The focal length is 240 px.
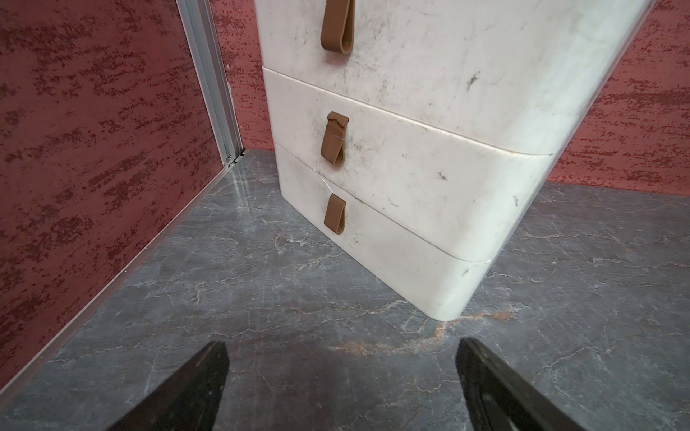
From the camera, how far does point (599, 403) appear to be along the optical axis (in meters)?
0.176

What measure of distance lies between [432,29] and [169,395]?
0.574 feet

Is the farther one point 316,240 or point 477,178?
point 316,240

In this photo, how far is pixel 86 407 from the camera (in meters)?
0.164

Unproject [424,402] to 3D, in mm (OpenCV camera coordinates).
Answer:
(59, 126, 172)

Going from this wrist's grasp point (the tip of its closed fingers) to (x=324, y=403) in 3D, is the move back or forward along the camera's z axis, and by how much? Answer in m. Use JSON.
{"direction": "forward", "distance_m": 0.075}

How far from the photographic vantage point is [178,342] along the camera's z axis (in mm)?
197

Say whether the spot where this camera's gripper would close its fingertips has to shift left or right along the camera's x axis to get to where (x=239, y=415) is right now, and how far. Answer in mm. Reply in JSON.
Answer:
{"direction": "left", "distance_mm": 69}

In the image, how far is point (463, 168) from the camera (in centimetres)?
14.1

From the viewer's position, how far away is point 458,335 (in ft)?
0.683

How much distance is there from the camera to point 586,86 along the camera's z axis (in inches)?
3.97

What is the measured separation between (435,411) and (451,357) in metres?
0.041

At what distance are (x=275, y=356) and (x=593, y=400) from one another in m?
0.238

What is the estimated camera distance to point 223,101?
16.45 inches

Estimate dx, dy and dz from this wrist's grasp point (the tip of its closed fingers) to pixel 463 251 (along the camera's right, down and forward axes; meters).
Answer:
(0.083, -0.026, 0.070)

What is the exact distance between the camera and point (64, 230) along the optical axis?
0.780 feet

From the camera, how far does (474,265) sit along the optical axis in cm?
17.1

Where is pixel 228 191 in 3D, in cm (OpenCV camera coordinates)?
(-16.3, -3.0, 34.9)

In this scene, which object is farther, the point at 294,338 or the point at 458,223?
the point at 294,338

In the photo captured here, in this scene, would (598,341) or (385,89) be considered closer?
(385,89)

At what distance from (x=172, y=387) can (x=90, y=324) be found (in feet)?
0.706

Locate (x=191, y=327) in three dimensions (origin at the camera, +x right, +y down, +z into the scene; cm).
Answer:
(-12.8, 9.0, 20.5)

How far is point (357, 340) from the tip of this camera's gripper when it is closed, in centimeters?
11.9

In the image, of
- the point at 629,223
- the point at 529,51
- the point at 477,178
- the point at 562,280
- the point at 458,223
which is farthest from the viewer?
the point at 629,223

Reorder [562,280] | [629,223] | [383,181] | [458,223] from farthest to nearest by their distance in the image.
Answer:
1. [629,223]
2. [562,280]
3. [383,181]
4. [458,223]

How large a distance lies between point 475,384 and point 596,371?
0.199 m

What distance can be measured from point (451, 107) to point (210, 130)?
0.426 m
